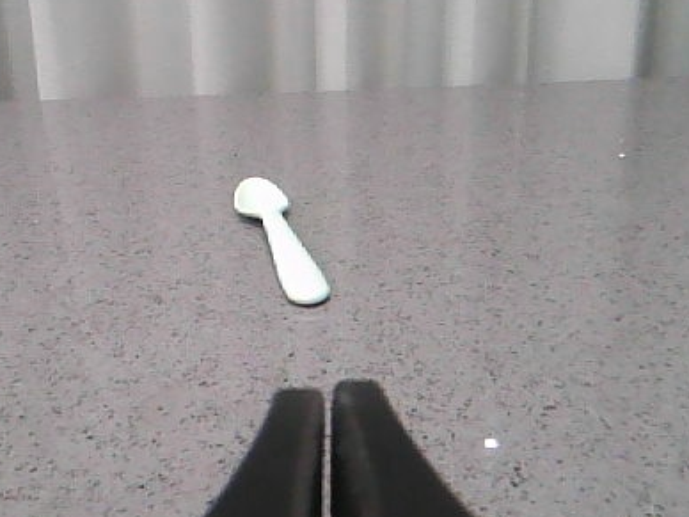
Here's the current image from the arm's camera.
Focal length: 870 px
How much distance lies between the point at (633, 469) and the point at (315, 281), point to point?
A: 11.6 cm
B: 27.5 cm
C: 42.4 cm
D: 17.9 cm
D
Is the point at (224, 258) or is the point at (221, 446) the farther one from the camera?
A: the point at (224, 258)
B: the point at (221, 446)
A
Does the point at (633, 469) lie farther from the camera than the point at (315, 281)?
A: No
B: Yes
A
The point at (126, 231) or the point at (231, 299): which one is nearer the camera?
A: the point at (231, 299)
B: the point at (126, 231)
A
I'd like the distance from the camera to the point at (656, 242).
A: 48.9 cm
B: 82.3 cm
A
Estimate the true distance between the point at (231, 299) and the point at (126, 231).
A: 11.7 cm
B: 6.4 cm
A
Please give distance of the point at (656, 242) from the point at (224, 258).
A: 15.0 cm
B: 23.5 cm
B
